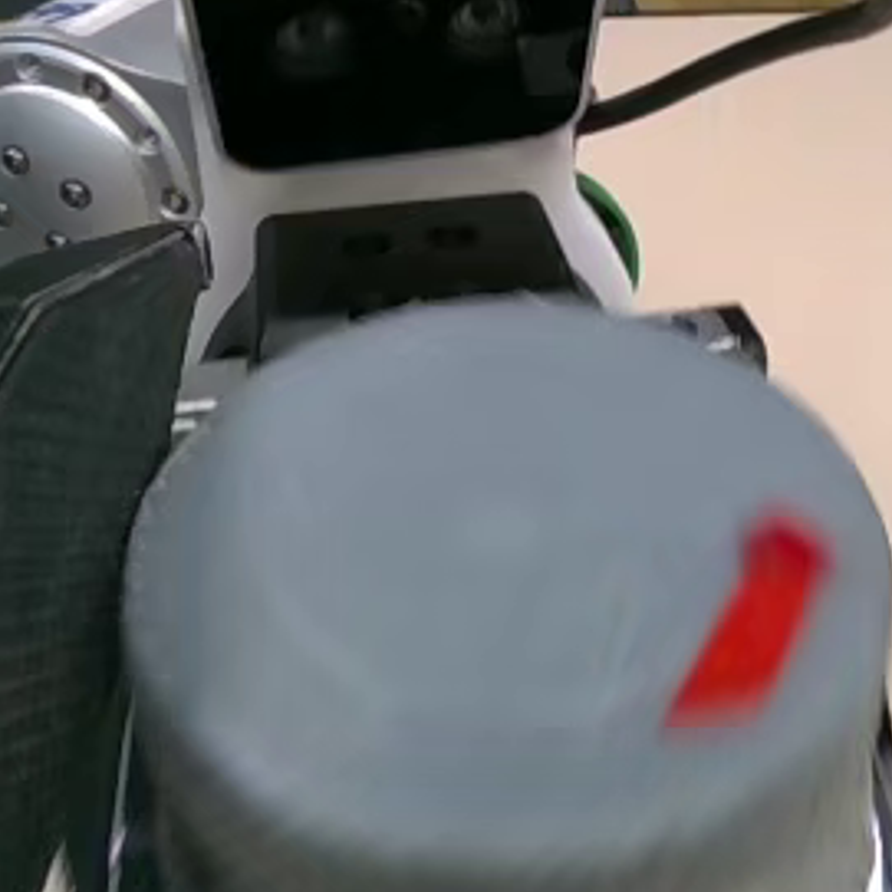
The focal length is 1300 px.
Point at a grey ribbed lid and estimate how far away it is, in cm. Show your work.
Pixel: (442, 557)
Edges: (126, 612), (890, 612)
Size in the image = 890 - 126 = 764 px
Real size ≈ 4.6 cm
Distance = focal length × real size / size in the image = 1300 × 4.6 / 764 = 7.8 cm
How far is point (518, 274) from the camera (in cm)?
14.7
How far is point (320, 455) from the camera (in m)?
0.082
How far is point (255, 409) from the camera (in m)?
0.088
